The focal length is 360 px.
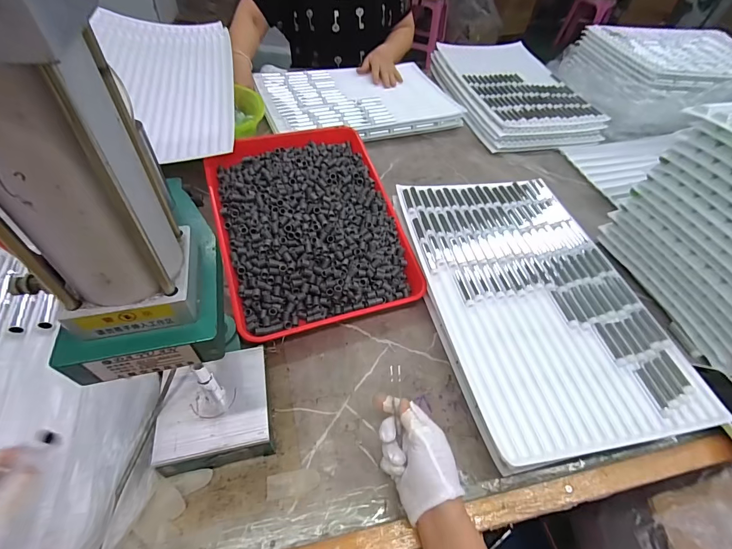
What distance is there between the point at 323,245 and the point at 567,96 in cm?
92.3

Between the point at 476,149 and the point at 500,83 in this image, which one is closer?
the point at 476,149

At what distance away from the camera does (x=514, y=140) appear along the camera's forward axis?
91.2 cm

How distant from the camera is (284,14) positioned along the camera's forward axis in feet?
3.392

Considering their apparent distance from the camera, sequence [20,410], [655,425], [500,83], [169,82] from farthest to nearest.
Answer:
[500,83] → [169,82] → [655,425] → [20,410]

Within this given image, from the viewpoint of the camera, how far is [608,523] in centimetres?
73.9

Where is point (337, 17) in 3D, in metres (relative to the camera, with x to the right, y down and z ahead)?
(-0.082, -0.742, 1.026)

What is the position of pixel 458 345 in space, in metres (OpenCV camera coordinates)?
(0.125, 0.097, 0.482)

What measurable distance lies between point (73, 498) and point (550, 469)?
1.715 feet

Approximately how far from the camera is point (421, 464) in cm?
36.7

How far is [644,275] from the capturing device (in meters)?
0.650

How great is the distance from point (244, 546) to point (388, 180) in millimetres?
690

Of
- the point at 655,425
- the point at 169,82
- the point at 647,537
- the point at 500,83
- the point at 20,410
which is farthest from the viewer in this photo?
the point at 500,83

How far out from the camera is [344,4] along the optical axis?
3.308 feet

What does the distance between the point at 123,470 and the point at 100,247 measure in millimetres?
301

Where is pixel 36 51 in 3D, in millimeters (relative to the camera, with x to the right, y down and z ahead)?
(-112, -76, 121)

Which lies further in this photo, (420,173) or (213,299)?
(420,173)

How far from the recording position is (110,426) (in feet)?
1.252

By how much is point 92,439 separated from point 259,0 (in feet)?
3.694

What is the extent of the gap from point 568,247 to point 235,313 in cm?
56.1

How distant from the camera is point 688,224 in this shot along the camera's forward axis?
564 mm

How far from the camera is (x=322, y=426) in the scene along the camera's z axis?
45.9 cm

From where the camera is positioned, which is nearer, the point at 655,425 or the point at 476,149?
the point at 655,425
